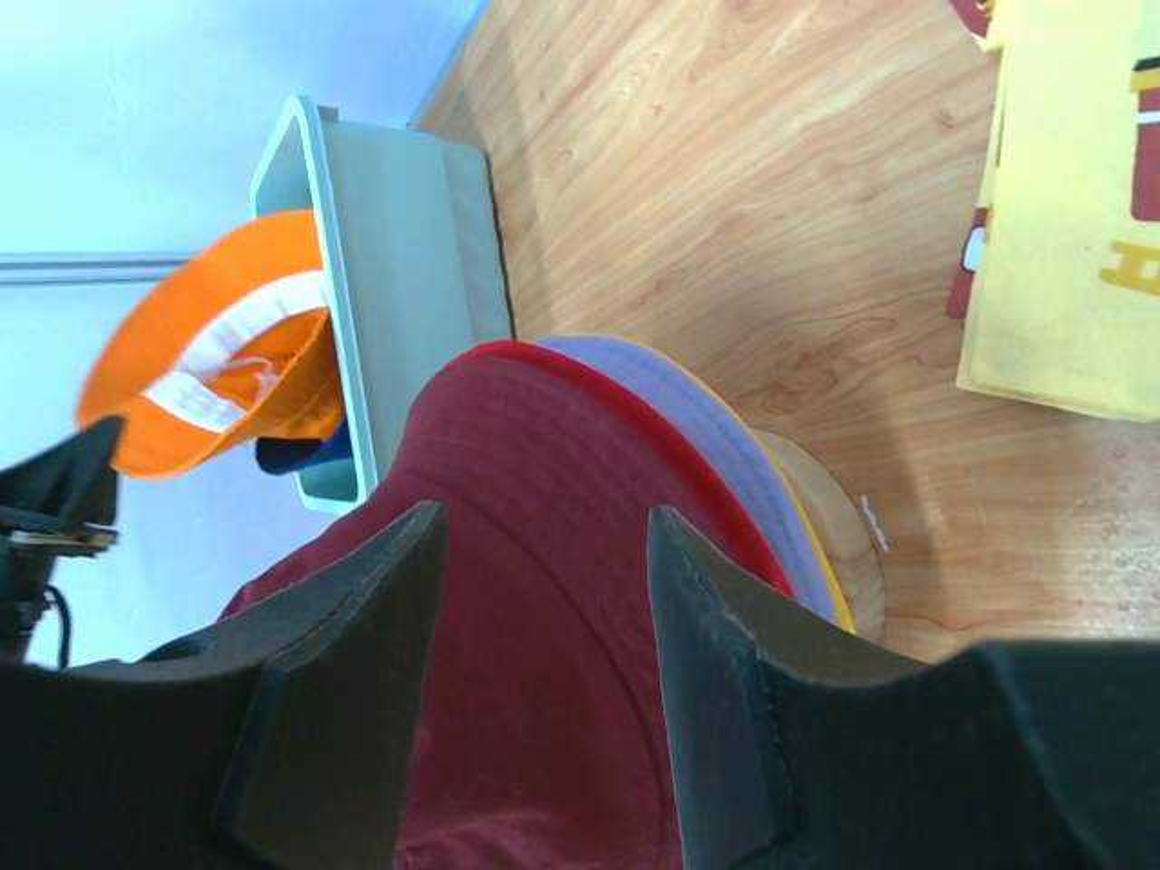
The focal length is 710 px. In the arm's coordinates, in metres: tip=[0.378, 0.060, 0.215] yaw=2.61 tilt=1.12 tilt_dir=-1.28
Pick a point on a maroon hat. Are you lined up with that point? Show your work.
Maroon hat: at (541, 751)
Spot straight below the gripper: (1016, 421)
Error right in the picture ≈ -0.034 m
Error up in the picture ≈ -0.084 m
Picture right, in the arm's axes = (cos(yaw), sin(yaw)) = (cos(2.61), sin(2.61)) = (-0.862, 0.507)
Picture up, in the arm's axes = (-sin(yaw), cos(yaw)) = (-0.507, -0.862)
Move = error right * picture right + error up * picture up = -0.034 * (-0.862, 0.507) + (-0.084) * (-0.507, -0.862) = (0.072, 0.055) m
New position = tip + move = (0.378, 0.060) + (0.072, 0.055) = (0.450, 0.115) m
Length of the move = sqrt(0.072^2 + 0.055^2) = 0.091 m
Lined up (within 0.02 m)? 0.091 >= 0.02, so no
